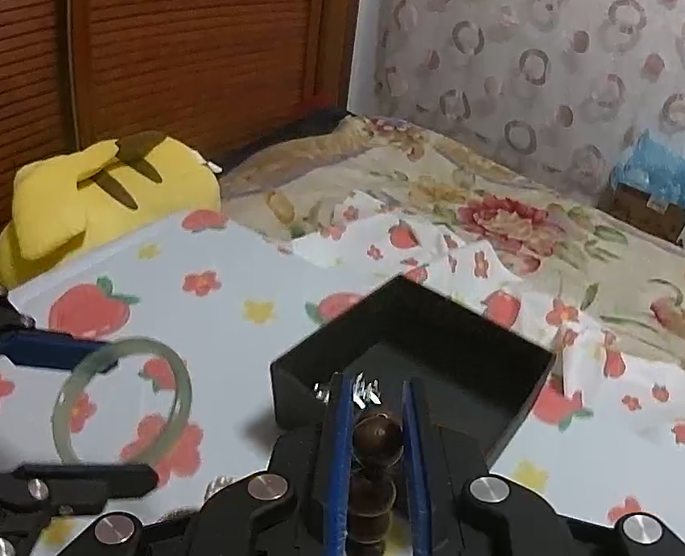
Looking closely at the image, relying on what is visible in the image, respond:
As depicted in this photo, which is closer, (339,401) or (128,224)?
(339,401)

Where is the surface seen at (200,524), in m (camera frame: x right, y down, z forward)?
(-0.023, 0.039, 0.071)

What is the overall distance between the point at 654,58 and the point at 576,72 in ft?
1.11

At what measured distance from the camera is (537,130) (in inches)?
76.45

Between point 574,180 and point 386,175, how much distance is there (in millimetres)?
1120

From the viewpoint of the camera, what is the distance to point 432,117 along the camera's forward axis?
2225 mm

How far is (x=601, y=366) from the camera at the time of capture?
2.279 feet

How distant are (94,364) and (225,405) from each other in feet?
0.41

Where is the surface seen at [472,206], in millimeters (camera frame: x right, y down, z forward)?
(328, -181, 1217)

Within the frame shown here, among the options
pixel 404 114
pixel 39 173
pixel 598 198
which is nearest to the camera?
pixel 39 173

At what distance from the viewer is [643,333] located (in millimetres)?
851

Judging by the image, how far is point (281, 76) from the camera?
49.81 inches

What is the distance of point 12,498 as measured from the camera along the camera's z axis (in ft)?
0.40

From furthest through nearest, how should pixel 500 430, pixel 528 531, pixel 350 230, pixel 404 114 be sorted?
pixel 404 114, pixel 350 230, pixel 500 430, pixel 528 531

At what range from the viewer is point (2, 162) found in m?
0.78

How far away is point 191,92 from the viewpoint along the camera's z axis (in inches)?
41.19

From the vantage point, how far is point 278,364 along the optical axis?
282 mm

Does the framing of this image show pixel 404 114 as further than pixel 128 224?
Yes

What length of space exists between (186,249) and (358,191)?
0.72 m

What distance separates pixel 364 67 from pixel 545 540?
2504 millimetres

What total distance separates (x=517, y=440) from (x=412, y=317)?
11.6cm

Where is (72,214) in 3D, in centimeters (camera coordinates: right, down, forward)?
(-38.9, -8.9, 63.2)

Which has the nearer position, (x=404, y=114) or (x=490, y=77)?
(x=490, y=77)
